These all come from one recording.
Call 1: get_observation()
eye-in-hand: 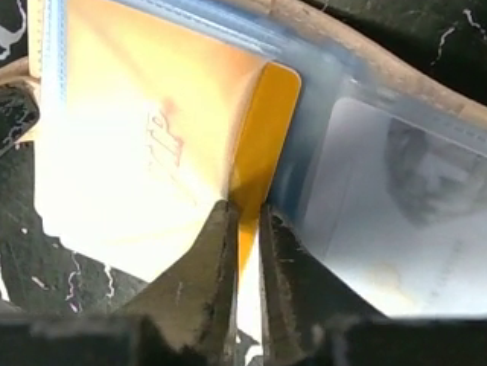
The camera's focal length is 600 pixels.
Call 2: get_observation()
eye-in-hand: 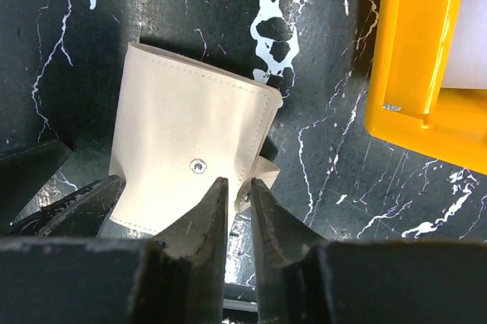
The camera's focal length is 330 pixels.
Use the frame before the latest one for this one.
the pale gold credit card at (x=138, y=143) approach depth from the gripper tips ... 1.1 centimetres.
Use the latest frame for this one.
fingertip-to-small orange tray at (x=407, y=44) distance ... 9.1 centimetres.
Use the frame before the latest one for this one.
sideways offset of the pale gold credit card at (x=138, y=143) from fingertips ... Left 2.7 centimetres.
